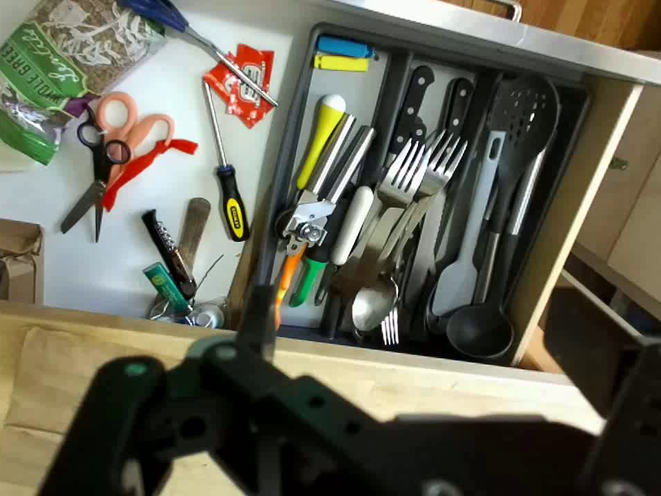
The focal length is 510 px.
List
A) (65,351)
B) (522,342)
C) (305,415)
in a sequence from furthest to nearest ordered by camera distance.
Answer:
1. (522,342)
2. (65,351)
3. (305,415)

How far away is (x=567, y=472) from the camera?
0.08m

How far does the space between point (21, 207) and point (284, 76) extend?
0.35 metres

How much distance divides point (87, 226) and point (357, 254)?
13.41 inches

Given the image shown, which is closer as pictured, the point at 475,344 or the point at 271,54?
the point at 271,54

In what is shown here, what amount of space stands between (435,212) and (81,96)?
420 millimetres

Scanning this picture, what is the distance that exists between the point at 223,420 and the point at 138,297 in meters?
0.59

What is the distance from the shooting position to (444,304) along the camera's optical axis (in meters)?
0.68

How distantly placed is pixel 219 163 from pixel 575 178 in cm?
41.5

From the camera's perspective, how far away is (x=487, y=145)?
593mm

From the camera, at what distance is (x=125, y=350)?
0.47 meters

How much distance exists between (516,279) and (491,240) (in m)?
0.07

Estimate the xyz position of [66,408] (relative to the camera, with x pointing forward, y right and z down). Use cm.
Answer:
(49.0, -26.1, 15.9)

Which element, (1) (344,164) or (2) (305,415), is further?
(1) (344,164)

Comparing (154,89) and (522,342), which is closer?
(154,89)

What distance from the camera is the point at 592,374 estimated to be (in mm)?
137

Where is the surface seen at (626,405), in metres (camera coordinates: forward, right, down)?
(0.093, 0.053, 0.028)

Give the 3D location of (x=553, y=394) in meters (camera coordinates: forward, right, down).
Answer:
(0.554, 0.240, 0.158)

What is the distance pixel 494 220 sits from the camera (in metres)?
0.62

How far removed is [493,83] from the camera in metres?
0.57

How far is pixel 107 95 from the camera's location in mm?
551

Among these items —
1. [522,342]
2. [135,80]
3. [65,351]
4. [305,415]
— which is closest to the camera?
[305,415]

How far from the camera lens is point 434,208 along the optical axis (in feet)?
2.06
